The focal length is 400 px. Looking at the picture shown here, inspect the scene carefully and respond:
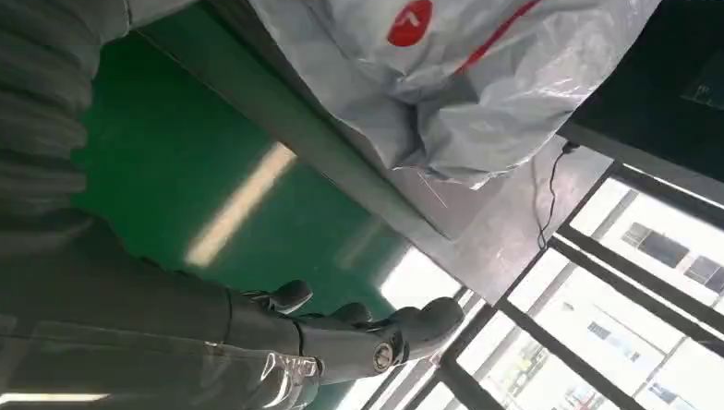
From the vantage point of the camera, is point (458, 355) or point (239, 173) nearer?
point (239, 173)

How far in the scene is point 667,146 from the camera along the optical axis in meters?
0.32

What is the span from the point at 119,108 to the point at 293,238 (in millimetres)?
163

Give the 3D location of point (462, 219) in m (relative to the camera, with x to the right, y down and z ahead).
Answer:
(0.103, 0.015, 0.411)

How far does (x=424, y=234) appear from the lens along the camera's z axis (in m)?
0.45

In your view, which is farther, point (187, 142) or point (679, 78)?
point (679, 78)

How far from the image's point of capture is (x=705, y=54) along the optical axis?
32.5cm

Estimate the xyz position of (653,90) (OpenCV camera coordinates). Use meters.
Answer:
(0.244, -0.097, 0.335)

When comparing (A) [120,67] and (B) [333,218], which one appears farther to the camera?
(B) [333,218]

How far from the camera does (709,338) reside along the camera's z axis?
235.4 cm

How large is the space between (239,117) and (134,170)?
66mm

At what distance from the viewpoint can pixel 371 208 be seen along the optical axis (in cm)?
36.8

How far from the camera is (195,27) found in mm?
195

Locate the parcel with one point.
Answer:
(456, 69)

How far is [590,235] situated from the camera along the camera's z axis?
294.8 cm

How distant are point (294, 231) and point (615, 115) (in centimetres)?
29.1

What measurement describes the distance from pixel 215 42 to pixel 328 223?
0.18 metres

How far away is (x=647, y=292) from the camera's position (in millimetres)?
2586
